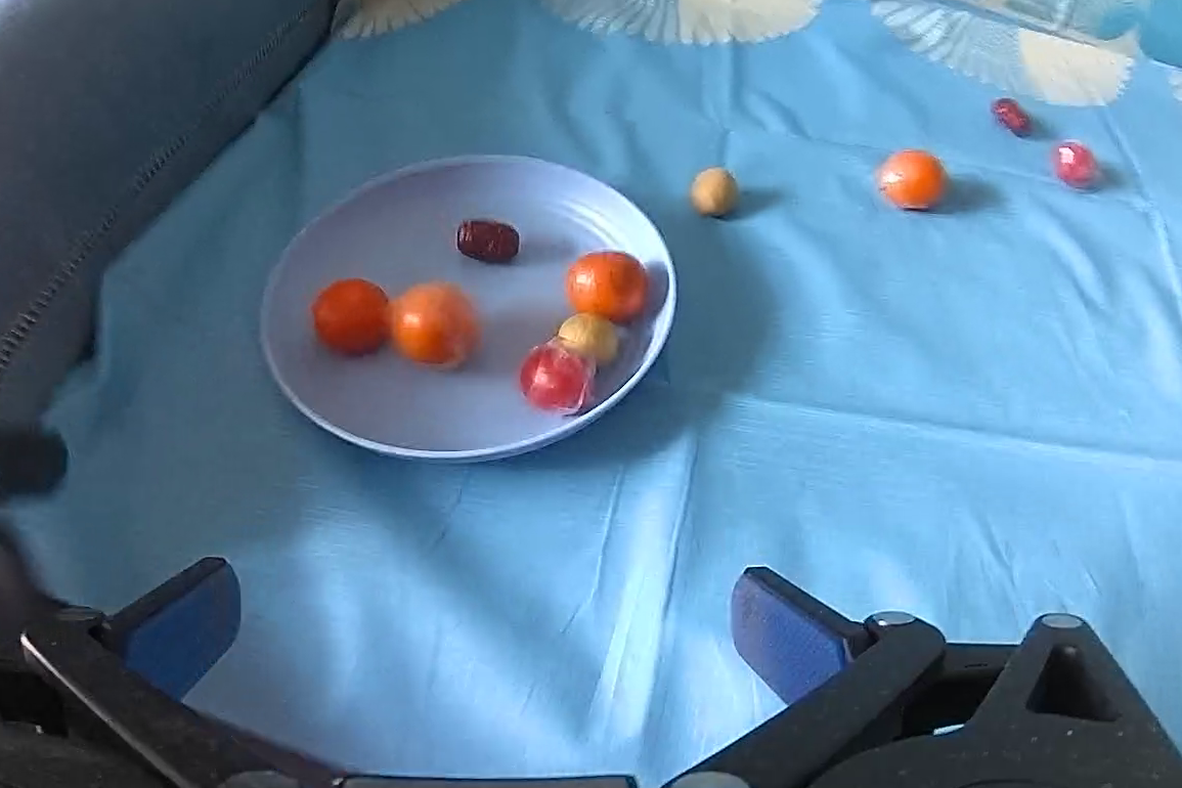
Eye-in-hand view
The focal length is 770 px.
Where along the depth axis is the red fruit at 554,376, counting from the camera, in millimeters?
Approximately 321 millimeters

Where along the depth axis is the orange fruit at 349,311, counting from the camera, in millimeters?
Approximately 354 millimeters

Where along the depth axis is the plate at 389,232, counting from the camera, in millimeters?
Approximately 405 millimeters

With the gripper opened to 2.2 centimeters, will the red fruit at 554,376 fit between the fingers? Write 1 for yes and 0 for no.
0

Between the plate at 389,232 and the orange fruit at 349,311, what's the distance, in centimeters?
Approximately 7.1 centimeters

